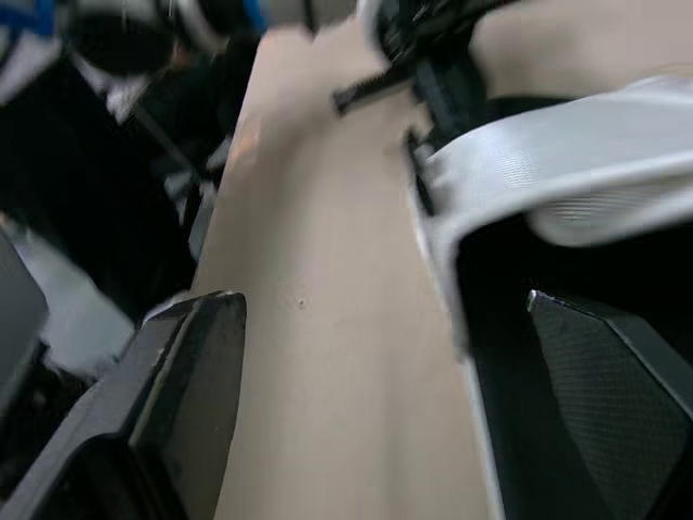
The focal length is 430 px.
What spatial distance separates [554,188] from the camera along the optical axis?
0.112 metres

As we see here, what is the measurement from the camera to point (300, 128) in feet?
1.045

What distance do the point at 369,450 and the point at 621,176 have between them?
4.60 inches

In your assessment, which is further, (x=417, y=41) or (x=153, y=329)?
(x=417, y=41)

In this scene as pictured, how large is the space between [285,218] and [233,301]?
0.556ft

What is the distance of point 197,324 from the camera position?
7.3 cm

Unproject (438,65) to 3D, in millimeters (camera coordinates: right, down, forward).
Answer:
(45, -96, 209)

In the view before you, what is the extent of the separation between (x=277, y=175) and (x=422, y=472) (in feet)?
0.689

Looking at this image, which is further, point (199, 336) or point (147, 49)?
point (147, 49)

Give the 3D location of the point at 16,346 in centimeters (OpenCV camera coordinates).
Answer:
(-21.0, 5.5, 26.7)

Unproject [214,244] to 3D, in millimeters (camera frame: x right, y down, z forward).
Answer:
(-82, -10, 265)

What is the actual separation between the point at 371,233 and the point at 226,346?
0.147 meters

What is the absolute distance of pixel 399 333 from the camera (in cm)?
17.7

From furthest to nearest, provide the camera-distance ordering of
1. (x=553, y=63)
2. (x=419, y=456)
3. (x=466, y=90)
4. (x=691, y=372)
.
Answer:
(x=553, y=63), (x=466, y=90), (x=419, y=456), (x=691, y=372)

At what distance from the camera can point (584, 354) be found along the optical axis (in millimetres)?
79

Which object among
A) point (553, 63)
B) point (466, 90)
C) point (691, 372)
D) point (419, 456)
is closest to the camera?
point (691, 372)

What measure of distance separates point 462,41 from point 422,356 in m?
0.156

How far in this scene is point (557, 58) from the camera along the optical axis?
26.3 centimetres

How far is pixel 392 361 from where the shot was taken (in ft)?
0.557

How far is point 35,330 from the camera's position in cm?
28.7

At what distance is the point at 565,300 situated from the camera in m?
0.087

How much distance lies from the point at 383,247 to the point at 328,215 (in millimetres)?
47

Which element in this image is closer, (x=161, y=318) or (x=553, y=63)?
(x=161, y=318)
